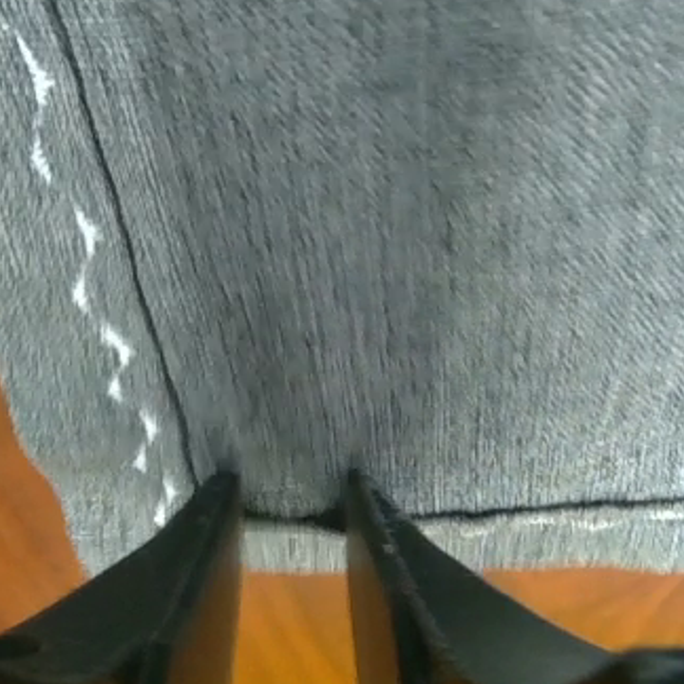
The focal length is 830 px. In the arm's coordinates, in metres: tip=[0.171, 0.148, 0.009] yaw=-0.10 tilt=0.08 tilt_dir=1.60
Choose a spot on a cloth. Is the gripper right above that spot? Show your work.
Cloth: at (514, 193)
Spot straight below the gripper: (290, 483)
Error right in the picture: about 0.029 m
Error up in the picture: about 0.061 m
Picture right, in the arm's axes = (cos(yaw), sin(yaw)) = (cos(-0.10), sin(-0.10)) = (0.995, -0.100)
Picture up, in the arm's axes = (-sin(yaw), cos(yaw)) = (0.100, 0.995)
Move = error right * picture right + error up * picture up = 0.029 * (0.995, -0.100) + 0.061 * (0.100, 0.995) = (0.035, 0.058) m
New position = tip + move = (0.171, 0.148) + (0.035, 0.058) = (0.206, 0.206) m
Length of the move = sqrt(0.035^2 + 0.058^2) = 0.068 m
Lined up (within 0.02 m)? 0.068 >= 0.02, so no
